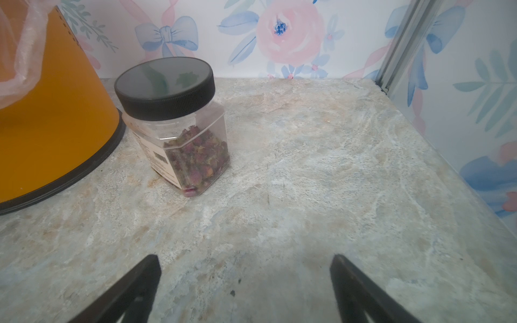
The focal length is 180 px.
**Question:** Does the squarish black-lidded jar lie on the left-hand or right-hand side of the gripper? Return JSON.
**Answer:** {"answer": "left"}

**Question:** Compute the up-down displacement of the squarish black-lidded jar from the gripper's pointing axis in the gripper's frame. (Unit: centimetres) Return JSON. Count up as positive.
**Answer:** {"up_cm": 4.4}

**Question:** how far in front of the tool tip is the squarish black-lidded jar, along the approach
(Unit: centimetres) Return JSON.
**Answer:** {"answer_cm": 8.8}

